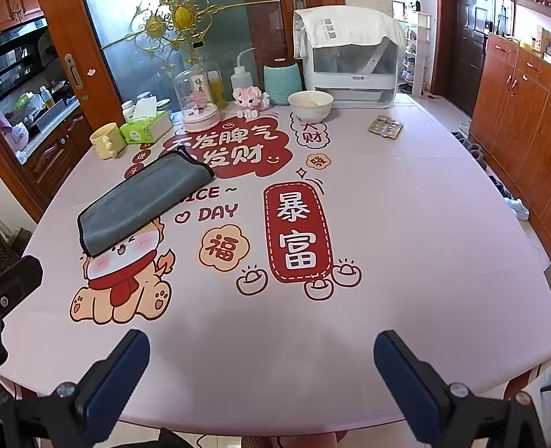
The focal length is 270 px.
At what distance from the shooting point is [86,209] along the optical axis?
0.524 metres

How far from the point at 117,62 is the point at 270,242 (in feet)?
2.832

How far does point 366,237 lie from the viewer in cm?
40.9

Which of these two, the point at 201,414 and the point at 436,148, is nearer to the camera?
the point at 201,414

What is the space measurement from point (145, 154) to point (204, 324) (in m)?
0.536

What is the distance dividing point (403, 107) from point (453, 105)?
8.960 feet

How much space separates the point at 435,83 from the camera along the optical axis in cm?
257.4

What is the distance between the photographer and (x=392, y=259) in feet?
1.236

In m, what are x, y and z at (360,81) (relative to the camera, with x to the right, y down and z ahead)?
(0.233, -0.394, 0.639)

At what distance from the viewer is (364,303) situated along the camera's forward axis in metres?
0.336

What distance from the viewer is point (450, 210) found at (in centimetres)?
43.3

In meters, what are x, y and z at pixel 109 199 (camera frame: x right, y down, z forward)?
(-0.379, -0.067, 0.536)

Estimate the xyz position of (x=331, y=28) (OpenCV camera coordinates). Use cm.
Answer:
(14.5, -49.0, 53.5)

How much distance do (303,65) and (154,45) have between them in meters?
0.501

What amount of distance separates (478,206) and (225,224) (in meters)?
0.499

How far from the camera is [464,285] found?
0.332m

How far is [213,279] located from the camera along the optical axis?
383 millimetres

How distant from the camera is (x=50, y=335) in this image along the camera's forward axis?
1.067 ft

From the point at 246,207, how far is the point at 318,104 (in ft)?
1.242

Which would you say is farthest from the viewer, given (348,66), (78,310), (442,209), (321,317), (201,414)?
(348,66)

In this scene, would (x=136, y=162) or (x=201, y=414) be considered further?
(x=136, y=162)

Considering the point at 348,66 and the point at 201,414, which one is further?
the point at 348,66

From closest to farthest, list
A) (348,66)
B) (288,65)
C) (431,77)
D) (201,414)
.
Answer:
(201,414) → (348,66) → (288,65) → (431,77)
